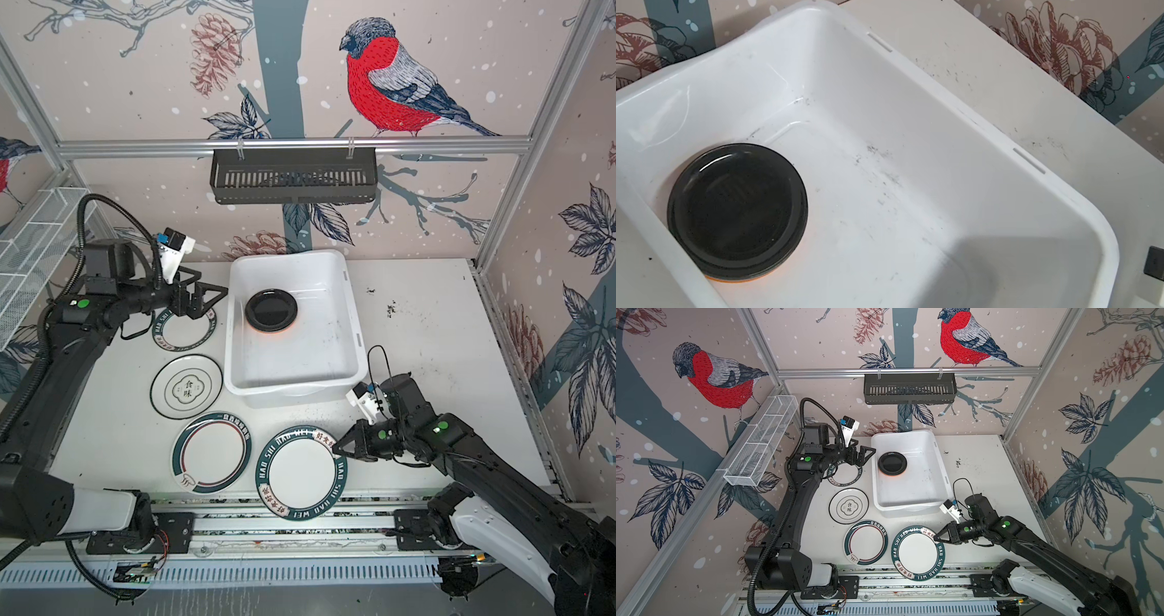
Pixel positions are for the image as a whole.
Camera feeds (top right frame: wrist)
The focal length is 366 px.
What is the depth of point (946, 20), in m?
0.769
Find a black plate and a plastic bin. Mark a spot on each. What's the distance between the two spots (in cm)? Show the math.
Black plate: at (737, 202), depth ≈ 42.2 cm
Plastic bin: at (672, 107), depth ≈ 36.2 cm
Difference in the image plane ≈ 11.2 cm
Depth difference = 42.2 - 36.2 = 6.0 cm
Total distance = √(difference in the image plane² + depth difference²) = √(11.2² + 6.0²) = 12.7 cm
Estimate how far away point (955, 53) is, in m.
0.708
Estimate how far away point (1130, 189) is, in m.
0.598
